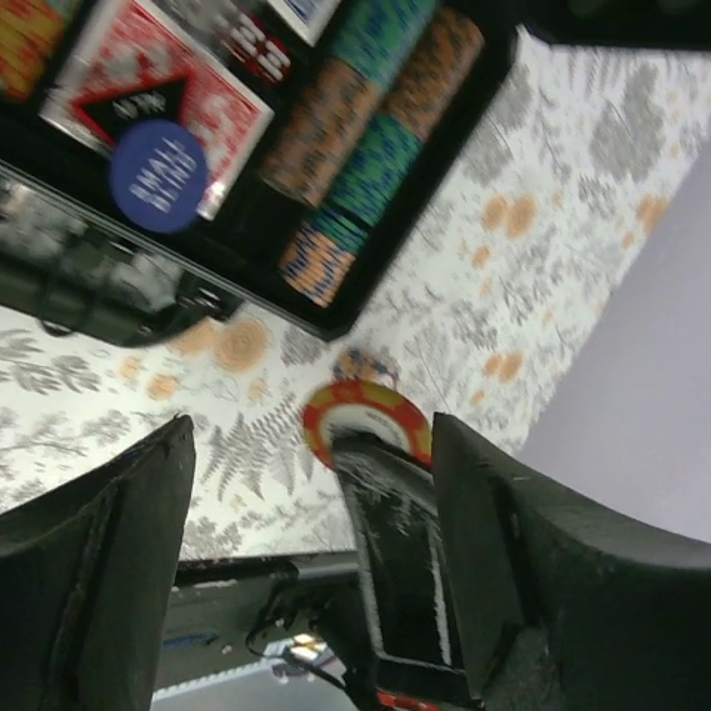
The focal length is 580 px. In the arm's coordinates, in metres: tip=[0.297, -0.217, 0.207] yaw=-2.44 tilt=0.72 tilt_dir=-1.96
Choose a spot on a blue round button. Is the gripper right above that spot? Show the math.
Blue round button: pixel (159, 166)
Spot straight below the gripper: (81, 243)
Error right in the image ≈ 0.034 m
Error up in the image ≈ 0.033 m
Image right, in the arm's axes = (cos(yaw), sin(yaw)) = (cos(-2.44), sin(-2.44)) = (-0.764, -0.645)
Image up, in the arm's axes = (-sin(yaw), cos(yaw)) = (0.645, -0.764)
Move = error right × image right + error up × image up = 0.034 × (-0.764, -0.645) + 0.033 × (0.645, -0.764) = (-0.005, -0.047) m
Target = tip + move = (0.297, -0.217) + (-0.005, -0.047) = (0.292, -0.264) m
Length of the move = √((-0.005)² + (-0.047)²) = 0.047 m
Lined up (within 0.02 m)? 0.047 ≥ 0.02, so no
